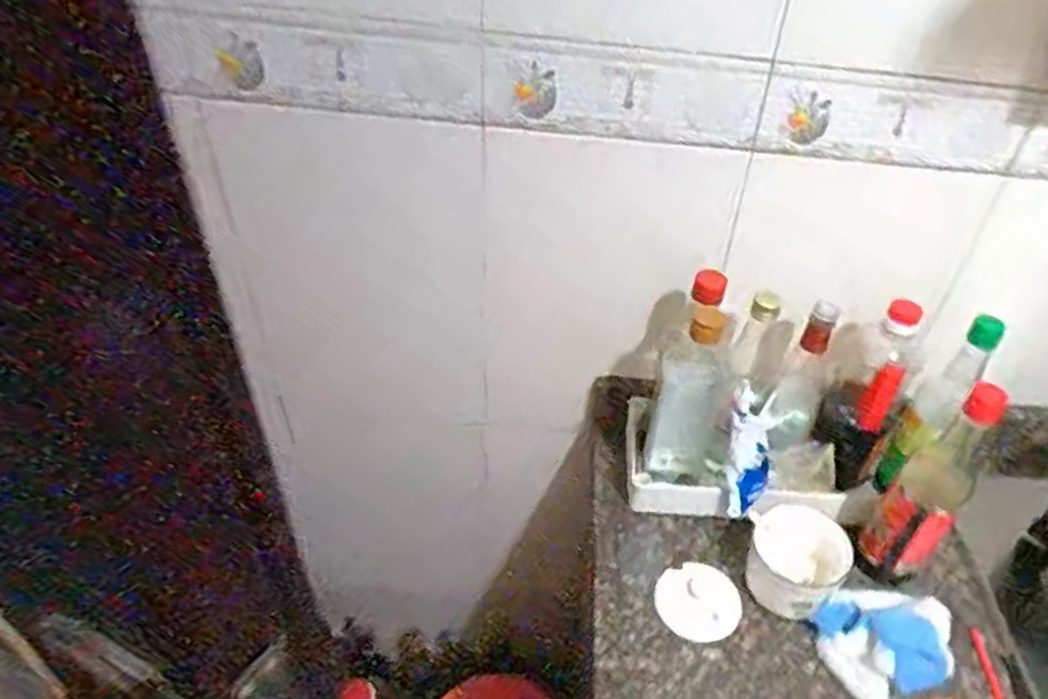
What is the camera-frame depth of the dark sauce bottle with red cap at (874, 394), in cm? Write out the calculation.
Edge pixels: (921, 306), (835, 488)
Physical size across the view ≈ 21.3 cm
Apparent size = √((921 − 835)² + (488 − 306)²) = 201 px
Focal length ≈ 740 px
Distance = focal length × physical size ÷ apparent size = 740 × 21.3 ÷ 201 = 78.4 cm
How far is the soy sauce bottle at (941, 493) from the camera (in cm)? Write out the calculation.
Edge pixels: (999, 385), (873, 577)
Physical size across the view ≈ 21.7 cm
Apparent size = √((999 − 873)² + (577 − 385)²) = 230 px
Distance = focal length × physical size ÷ apparent size = 740 × 21.7 ÷ 230 = 69.8 cm
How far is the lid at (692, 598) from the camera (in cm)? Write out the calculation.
Edge pixels: (653, 602), (742, 602)
Physical size across the view ≈ 8.7 cm
Apparent size = 742 − 653 = 89 px
Distance = focal length × physical size ÷ apparent size = 740 × 8.7 ÷ 89 = 72.3 cm
